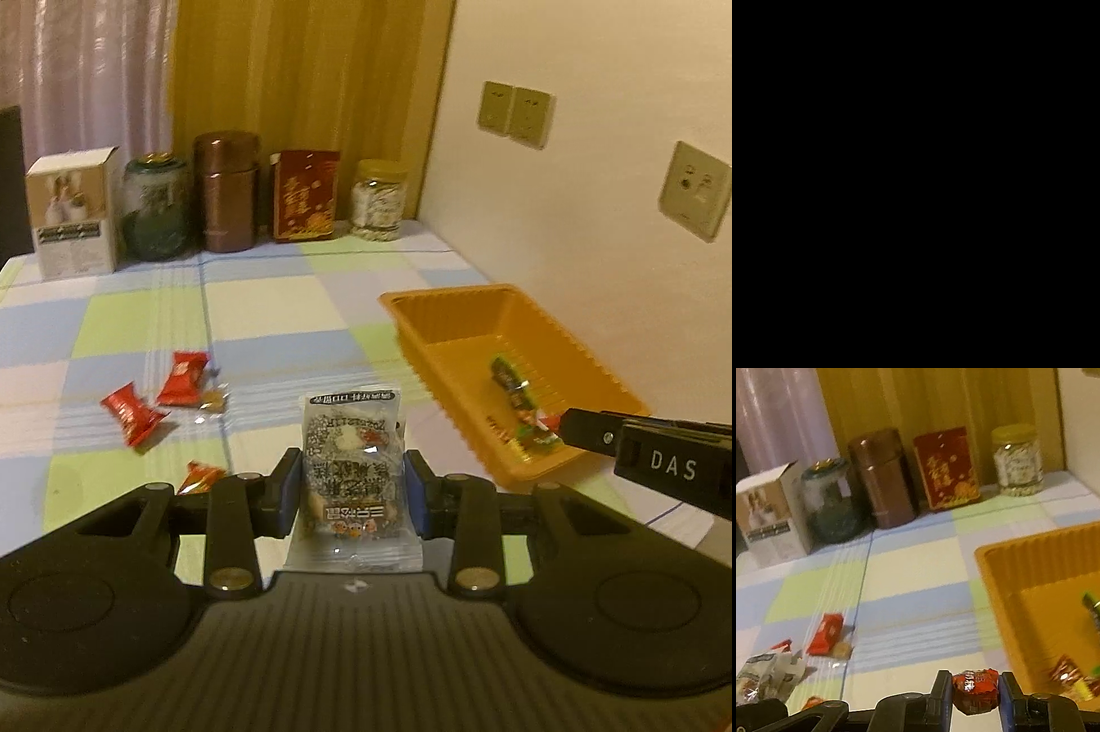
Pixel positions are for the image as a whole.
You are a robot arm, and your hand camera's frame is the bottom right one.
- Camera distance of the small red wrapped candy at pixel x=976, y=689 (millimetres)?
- 121 millimetres
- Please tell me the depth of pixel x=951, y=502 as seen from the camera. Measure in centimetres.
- 73.1 centimetres
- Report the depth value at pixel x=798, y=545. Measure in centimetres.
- 72.7 centimetres
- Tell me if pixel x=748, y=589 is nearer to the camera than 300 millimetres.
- no
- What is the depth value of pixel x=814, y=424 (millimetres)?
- 1521 millimetres
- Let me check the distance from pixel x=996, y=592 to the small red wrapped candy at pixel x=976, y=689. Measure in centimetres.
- 25.1 centimetres
